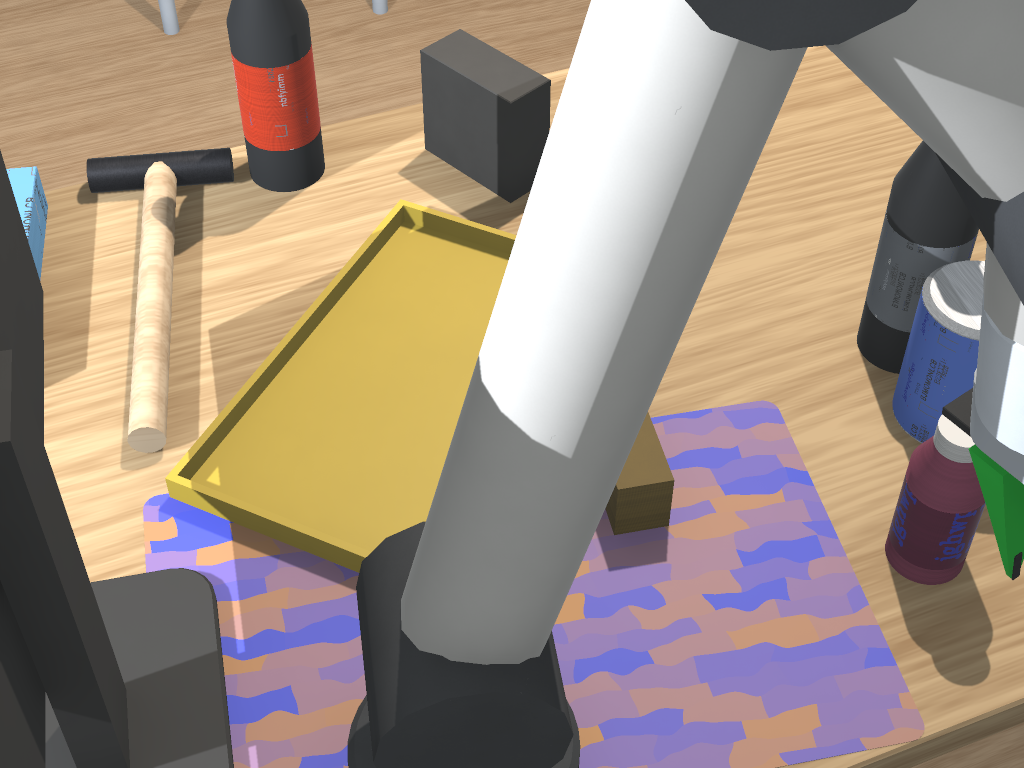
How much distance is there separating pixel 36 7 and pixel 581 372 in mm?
2473

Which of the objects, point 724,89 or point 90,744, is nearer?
point 724,89

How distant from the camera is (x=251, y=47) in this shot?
42.45 inches

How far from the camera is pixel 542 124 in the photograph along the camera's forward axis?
1.14 m

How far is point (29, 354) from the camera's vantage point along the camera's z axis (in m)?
0.86

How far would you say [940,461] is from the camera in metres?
0.85

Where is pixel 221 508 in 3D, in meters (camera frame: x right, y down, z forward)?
(-0.183, 0.078, 0.934)

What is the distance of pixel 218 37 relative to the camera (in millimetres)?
2680

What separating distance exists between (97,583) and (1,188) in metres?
0.24

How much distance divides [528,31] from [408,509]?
1896 millimetres

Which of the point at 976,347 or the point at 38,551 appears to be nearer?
the point at 38,551

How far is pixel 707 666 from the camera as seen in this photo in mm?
865

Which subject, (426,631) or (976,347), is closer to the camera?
(426,631)

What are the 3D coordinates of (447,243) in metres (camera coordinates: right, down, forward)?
(-0.049, -0.106, 1.124)

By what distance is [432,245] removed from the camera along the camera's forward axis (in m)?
1.12

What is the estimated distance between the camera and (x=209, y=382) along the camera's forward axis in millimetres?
1026

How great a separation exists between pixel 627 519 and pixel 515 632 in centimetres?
26.9
